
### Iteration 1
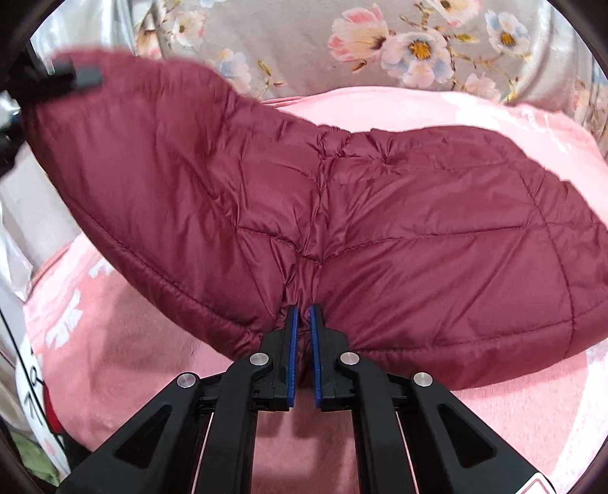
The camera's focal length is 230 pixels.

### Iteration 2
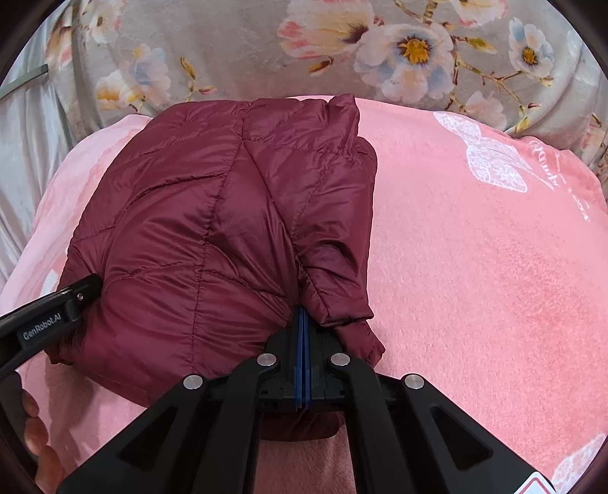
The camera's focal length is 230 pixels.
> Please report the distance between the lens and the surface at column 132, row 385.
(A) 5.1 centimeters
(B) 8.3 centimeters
B
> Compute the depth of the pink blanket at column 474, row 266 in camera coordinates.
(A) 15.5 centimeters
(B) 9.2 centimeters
A
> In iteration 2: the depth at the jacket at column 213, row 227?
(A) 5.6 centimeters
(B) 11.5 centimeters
B
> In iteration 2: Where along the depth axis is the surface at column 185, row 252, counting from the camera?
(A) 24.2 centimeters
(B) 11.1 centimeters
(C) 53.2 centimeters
B
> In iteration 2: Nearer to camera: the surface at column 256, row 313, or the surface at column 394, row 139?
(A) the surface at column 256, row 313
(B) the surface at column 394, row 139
A
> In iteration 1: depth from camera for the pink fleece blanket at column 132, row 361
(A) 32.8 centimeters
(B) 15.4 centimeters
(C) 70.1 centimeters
B
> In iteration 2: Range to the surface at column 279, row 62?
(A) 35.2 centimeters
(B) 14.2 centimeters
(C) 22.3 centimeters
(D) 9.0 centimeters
A
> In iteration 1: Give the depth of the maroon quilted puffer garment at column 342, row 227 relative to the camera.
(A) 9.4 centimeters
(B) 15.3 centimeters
B
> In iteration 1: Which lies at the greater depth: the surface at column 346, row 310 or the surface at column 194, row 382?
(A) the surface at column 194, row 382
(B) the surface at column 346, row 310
B
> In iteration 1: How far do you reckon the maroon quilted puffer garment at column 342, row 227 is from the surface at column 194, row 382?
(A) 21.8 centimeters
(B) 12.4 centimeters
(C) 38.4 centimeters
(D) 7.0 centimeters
B
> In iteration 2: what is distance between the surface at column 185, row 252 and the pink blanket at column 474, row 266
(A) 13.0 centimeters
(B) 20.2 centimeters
B
